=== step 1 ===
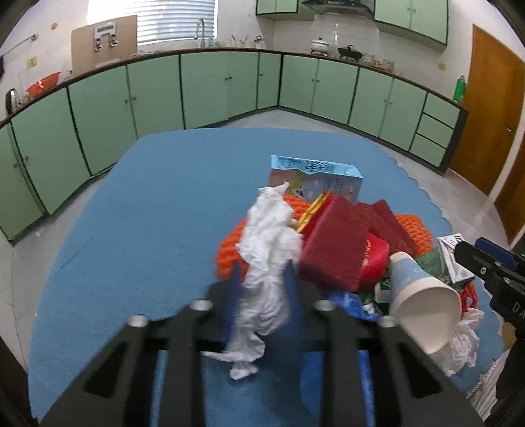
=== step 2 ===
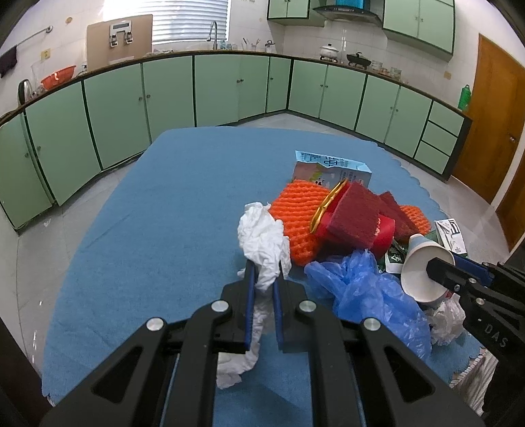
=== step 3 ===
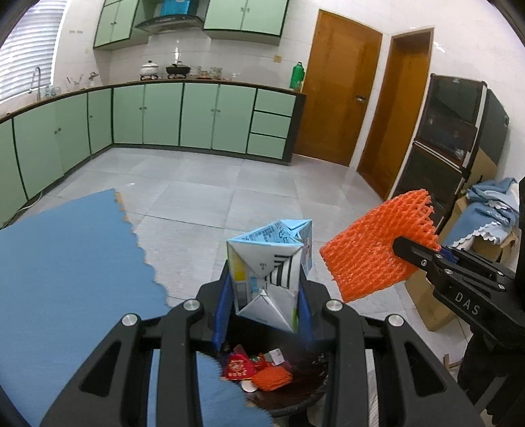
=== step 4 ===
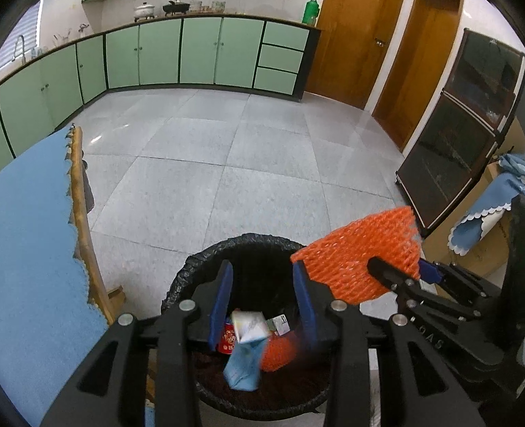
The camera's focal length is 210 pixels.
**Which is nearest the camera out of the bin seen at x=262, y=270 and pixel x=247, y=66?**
The bin seen at x=262, y=270

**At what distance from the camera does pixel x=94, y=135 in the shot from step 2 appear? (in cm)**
97.9 centimetres

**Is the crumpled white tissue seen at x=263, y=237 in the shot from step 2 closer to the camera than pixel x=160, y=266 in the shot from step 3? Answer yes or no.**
Yes

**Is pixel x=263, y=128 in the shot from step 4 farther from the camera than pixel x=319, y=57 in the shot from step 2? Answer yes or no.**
No

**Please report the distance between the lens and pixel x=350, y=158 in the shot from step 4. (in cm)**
127.4 centimetres

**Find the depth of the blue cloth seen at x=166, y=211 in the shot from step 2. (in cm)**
24.7 centimetres

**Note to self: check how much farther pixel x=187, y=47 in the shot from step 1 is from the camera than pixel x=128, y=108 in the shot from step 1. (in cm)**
37.7 centimetres

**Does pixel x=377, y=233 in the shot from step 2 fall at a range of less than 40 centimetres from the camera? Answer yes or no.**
Yes

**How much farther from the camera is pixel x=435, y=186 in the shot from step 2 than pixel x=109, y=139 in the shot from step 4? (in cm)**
44.1 centimetres

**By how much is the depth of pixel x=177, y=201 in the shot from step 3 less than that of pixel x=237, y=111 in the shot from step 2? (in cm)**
60.4 centimetres

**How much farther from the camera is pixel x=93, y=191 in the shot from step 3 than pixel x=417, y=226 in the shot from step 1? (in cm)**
99.1 centimetres

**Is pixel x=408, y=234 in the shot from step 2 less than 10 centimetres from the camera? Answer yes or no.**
No

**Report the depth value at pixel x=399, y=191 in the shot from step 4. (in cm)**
115.4 centimetres

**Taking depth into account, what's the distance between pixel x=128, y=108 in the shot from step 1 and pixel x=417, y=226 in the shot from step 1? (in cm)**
161.4 centimetres

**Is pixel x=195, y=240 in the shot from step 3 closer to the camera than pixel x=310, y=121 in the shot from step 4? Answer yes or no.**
Yes

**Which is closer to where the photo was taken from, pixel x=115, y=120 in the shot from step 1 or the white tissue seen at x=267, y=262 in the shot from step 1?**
The white tissue seen at x=267, y=262 in the shot from step 1

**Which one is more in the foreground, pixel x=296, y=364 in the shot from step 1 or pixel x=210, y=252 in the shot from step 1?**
Pixel x=296, y=364 in the shot from step 1

